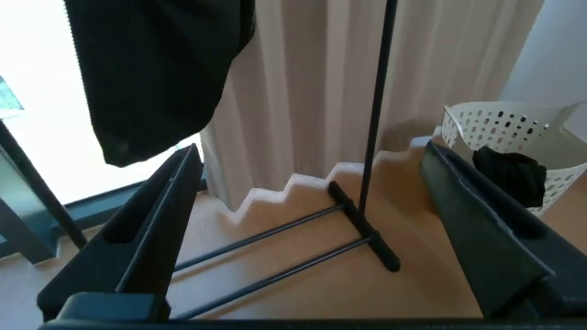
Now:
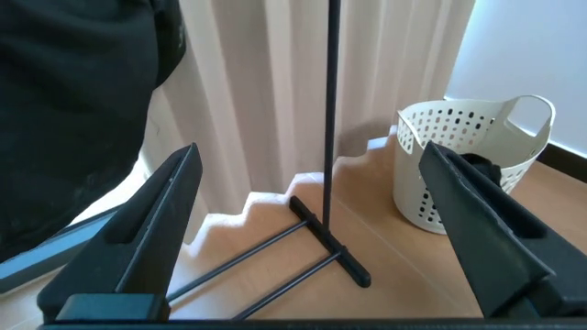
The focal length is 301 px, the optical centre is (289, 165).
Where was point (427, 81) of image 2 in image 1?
[481, 83]
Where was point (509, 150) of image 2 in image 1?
[562, 157]
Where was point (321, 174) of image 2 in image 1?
[362, 164]
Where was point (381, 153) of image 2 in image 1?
[423, 151]
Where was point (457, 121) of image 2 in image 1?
[507, 124]
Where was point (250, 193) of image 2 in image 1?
[293, 175]
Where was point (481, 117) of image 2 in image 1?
[535, 122]
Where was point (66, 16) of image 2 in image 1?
out of view
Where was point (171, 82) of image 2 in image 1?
[237, 61]
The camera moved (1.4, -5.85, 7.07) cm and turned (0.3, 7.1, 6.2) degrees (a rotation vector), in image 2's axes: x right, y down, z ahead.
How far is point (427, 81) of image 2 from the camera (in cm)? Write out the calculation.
Same point in image 1: (481, 83)
Lens distortion: small
Without the rotation = (481, 83) rotated by (-0.3, -7.1, -6.2) degrees = (423, 73)
Disparity in y = 73 - 81 = -8 px, too small to triangulate
Estimated depth: about 138.1 cm
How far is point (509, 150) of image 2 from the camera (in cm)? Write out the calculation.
Same point in image 1: (562, 157)
Lens distortion: small
Without the rotation = (562, 157) rotated by (-0.3, -7.1, -6.2) degrees = (499, 134)
Disparity in y = 134 - 150 = -16 px
Pixels from centre = 134 - 165 = -31 px
Depth = (focal length * move down - pixels from centre * move ahead) / disparity = (301 * (-5.85) - (-31) * 7.07) / (-16) = (-1760.85 - (-219.17)) / (-16) = -1541.68 / (-16) = 96.4 cm
